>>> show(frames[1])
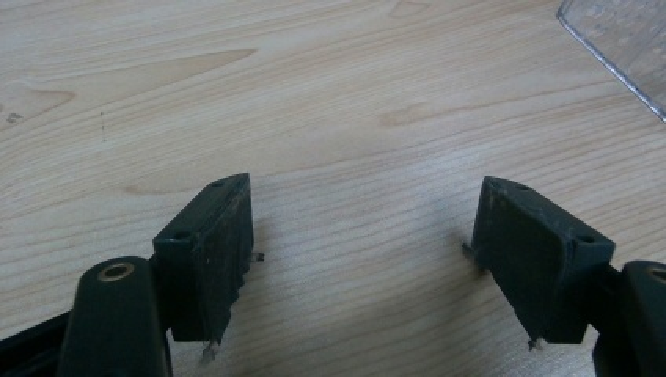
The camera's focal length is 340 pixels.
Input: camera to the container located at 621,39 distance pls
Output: 0.134 m.
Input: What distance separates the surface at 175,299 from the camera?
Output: 0.063 m.
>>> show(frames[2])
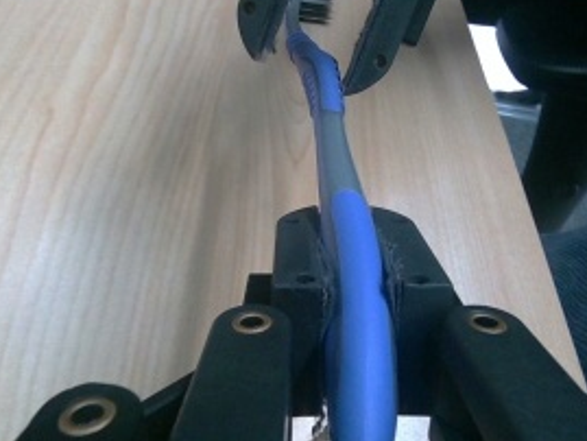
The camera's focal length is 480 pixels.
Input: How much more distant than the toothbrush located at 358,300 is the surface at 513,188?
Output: 0.191 m.
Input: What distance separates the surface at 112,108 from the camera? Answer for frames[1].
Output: 0.130 m.
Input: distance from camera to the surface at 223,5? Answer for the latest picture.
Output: 0.327 m.
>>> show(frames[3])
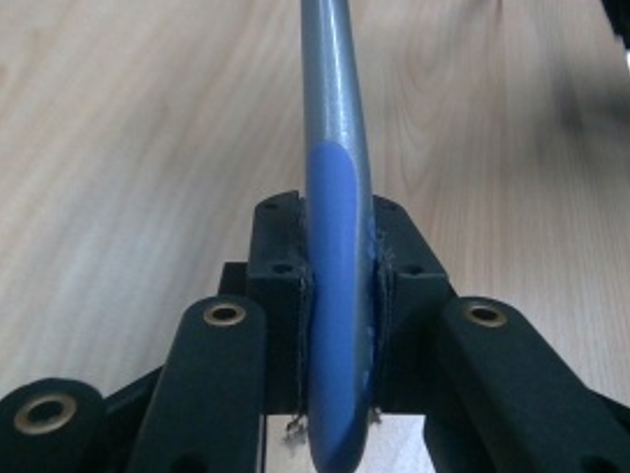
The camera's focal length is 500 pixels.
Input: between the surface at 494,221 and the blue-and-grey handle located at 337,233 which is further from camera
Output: The surface at 494,221.
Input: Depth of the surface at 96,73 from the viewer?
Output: 0.260 m.
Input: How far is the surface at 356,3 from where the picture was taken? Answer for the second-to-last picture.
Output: 0.352 m.
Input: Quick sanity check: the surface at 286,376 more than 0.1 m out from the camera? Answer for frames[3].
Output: No.
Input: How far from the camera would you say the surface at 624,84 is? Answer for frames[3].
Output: 0.315 m.
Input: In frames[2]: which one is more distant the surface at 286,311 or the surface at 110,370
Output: The surface at 110,370.
